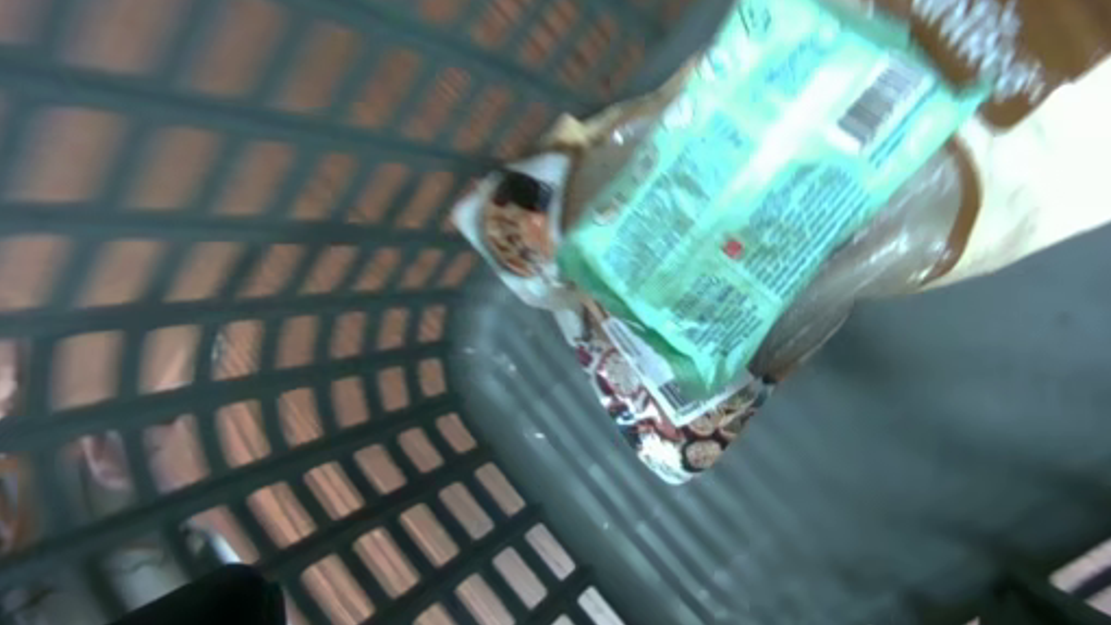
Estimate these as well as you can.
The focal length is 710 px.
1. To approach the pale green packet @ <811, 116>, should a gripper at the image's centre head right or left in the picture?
Right
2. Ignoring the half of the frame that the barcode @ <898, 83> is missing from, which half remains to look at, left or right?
Right
